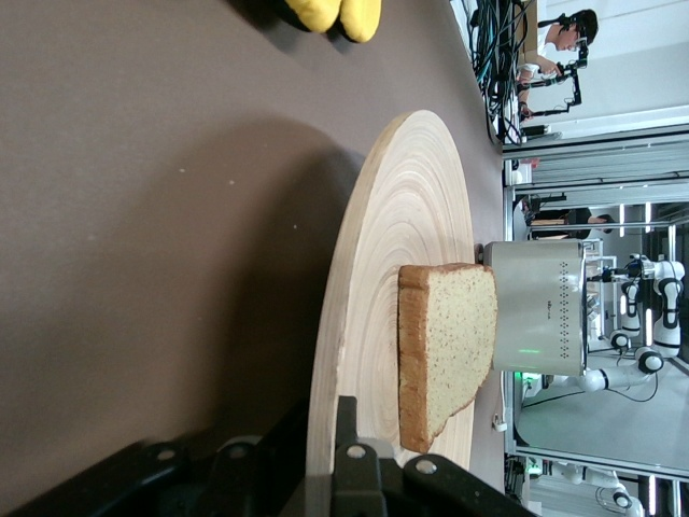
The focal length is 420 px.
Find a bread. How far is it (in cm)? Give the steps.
Location: (446, 302)
Edges: (447, 265), (447, 418)
Size in pixels = 418 - 265 = 153 px
Actual size: about 9.4 cm
Depth = focal length * actual size / size in pixels = 420 * 9.4 / 153 = 25.8 cm
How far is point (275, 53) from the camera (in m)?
0.182
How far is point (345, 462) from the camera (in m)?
0.111
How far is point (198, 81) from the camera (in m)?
0.141
